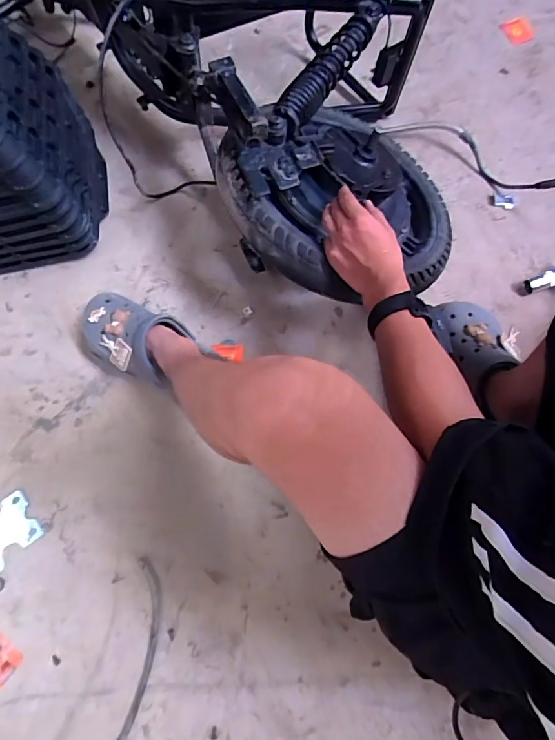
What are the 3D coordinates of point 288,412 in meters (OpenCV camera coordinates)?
(0.007, 0.028, 0.292)

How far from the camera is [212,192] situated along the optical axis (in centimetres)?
84.0

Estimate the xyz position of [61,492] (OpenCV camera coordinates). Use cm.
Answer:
(-32.0, 18.1, 66.0)

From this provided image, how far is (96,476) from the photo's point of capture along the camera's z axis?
0.672 metres

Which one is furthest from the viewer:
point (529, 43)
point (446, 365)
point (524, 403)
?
point (529, 43)

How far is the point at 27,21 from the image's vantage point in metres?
1.036

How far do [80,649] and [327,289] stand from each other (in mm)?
583

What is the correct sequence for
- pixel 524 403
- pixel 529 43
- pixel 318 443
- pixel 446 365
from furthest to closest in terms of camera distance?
pixel 529 43, pixel 524 403, pixel 446 365, pixel 318 443

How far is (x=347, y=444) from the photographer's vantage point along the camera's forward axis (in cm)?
29.8

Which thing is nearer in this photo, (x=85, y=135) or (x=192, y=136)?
(x=85, y=135)

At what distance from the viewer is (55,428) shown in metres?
0.695

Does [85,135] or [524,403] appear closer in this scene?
[524,403]

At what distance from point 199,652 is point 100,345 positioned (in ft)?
1.491

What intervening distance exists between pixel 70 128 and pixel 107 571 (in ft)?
2.327

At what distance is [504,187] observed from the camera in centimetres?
84.0

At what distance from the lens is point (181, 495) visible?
656 mm

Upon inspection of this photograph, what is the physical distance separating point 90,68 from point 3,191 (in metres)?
0.544

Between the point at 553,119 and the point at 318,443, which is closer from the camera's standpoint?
the point at 318,443

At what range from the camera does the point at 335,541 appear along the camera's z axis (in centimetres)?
32.7

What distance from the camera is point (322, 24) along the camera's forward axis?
40.05 inches

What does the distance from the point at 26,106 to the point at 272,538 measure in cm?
72.1

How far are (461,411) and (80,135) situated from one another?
0.798 meters

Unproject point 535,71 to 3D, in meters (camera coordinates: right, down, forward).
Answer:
(0.552, -0.637, 0.951)
